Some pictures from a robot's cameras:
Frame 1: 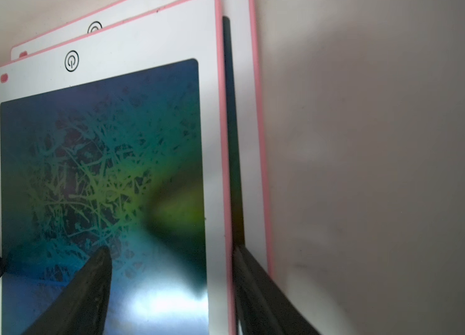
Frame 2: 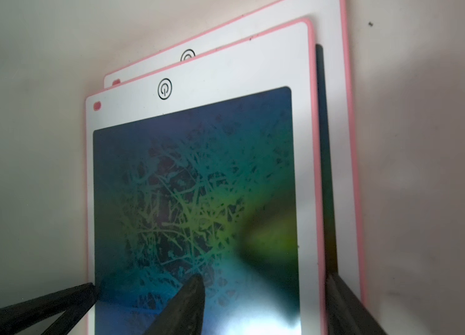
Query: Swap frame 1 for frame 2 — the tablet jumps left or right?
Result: Right
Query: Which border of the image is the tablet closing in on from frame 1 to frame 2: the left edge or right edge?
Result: Right edge
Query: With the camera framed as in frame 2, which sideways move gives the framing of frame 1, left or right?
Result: Right
